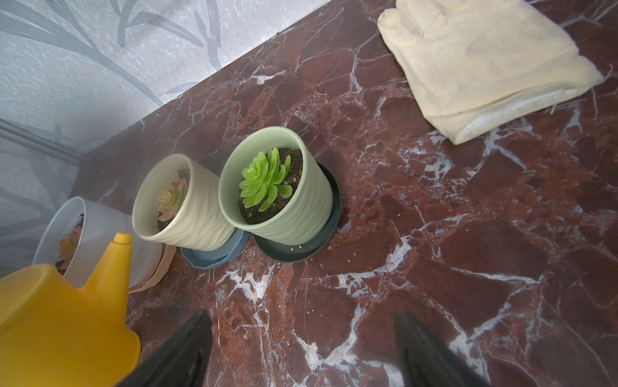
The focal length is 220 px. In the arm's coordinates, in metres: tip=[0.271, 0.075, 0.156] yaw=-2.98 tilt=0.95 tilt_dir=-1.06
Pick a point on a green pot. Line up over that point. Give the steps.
Green pot: at (294, 214)
Going straight down, the gripper lands at: (368, 306)
Gap right in the picture ≈ -0.042 m
Gap up in the picture ≈ 0.072 m
Picture right, in the arm's axes = (cos(yaw), sin(yaw)) = (cos(-2.98), sin(-2.98)) = (-0.987, -0.161)
Picture up, in the arm's axes = (-sin(yaw), cos(yaw)) = (0.161, -0.987)
Move = gap right × picture right + gap up × picture up = -0.042 × (-0.987, -0.161) + 0.072 × (0.161, -0.987) = (0.053, -0.064) m
New position = tip + move = (0.271, 0.075) + (0.053, -0.064) = (0.324, 0.011) m
Distance to move = √(0.053² + (-0.064)²) = 0.083 m
Lined up to begin with (within 0.02 m)? 0.083 ≥ 0.02, so no
